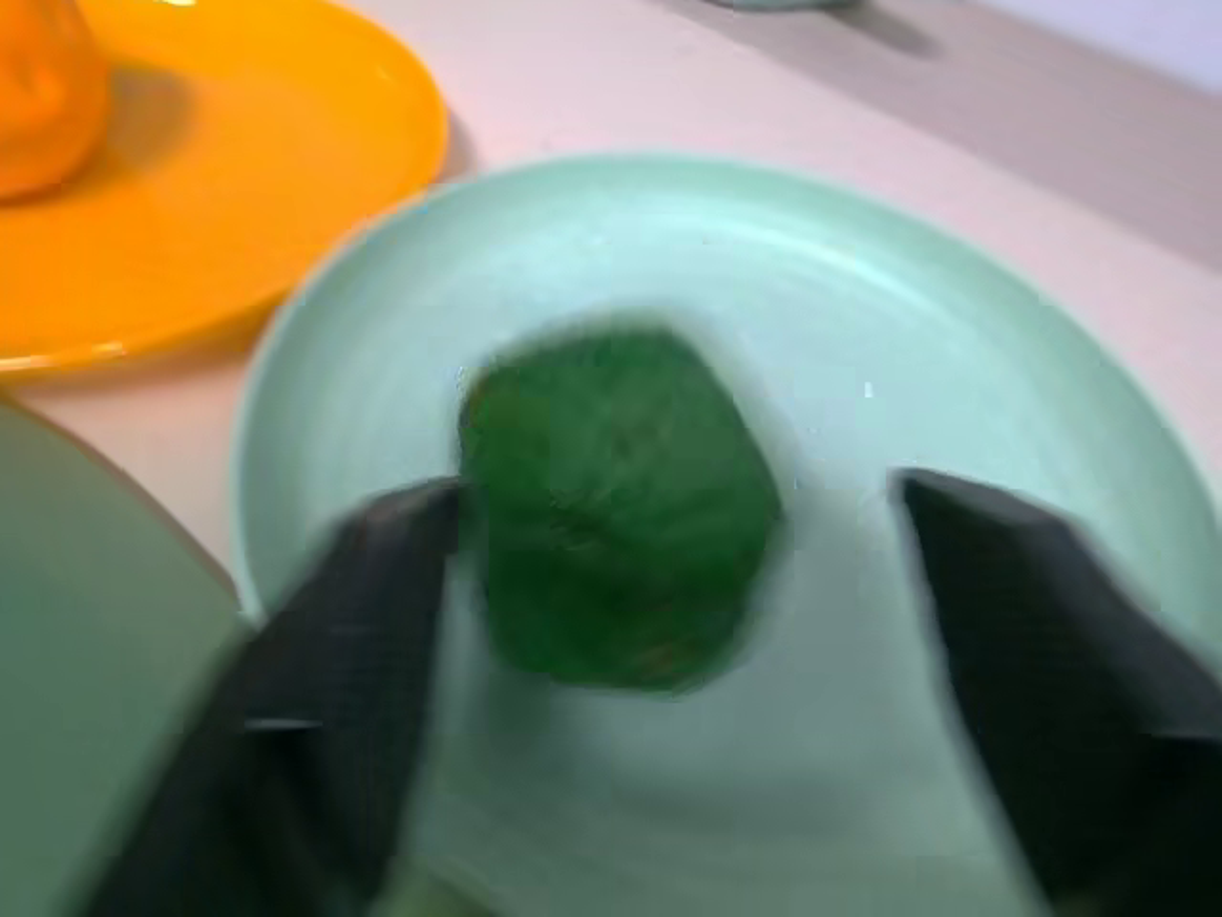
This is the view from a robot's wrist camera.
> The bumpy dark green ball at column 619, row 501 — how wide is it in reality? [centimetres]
About 4.4 cm.
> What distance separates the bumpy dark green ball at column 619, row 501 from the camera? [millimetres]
About 103 mm.
